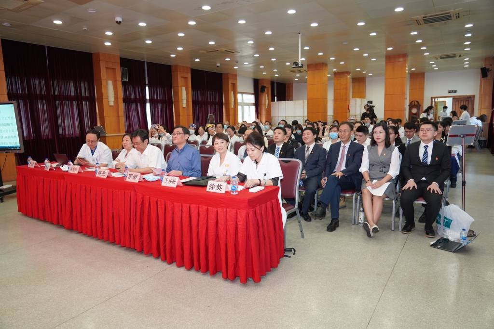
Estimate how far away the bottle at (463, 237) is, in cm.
354.2
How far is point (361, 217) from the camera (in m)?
4.292
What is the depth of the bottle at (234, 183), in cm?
303.2
